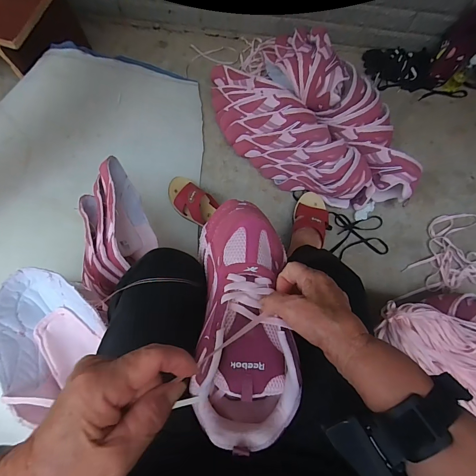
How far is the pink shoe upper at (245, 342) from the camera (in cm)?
35.5
